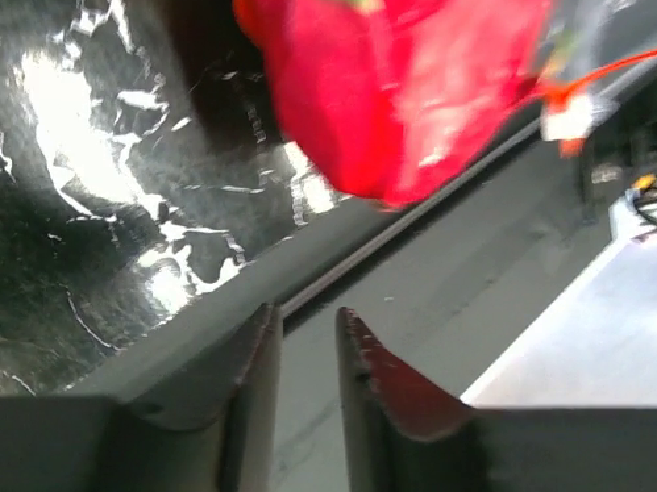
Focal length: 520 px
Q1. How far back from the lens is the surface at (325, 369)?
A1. 25.3 cm.

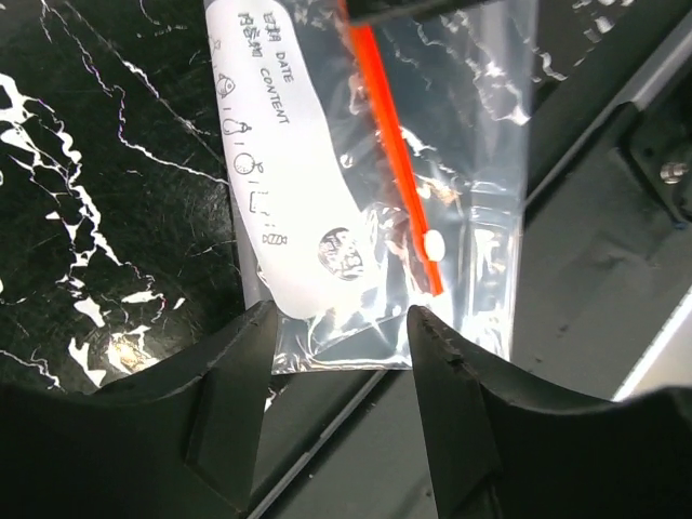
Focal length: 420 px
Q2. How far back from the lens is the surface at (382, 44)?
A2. 21.2 cm.

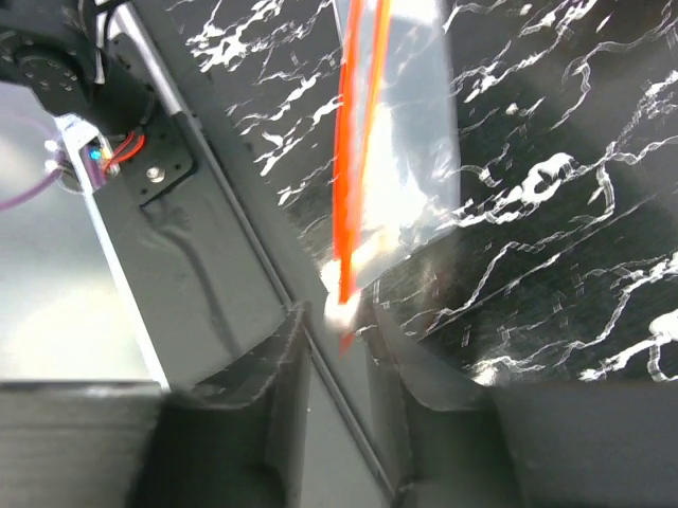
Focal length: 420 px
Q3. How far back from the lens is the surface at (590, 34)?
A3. 31.6 cm.

